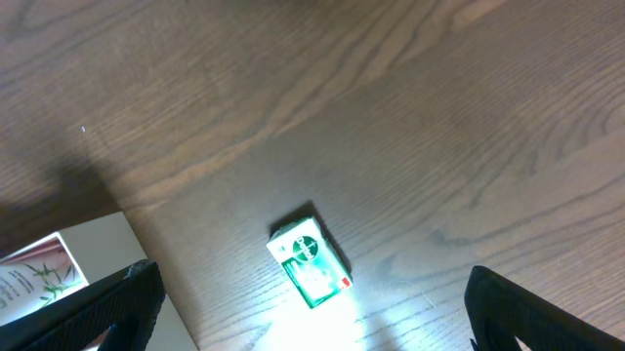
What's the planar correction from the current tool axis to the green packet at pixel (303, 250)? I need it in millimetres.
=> Left: 8 millimetres, down: 136 millimetres
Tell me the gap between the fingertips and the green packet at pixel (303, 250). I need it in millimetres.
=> Around 237 millimetres
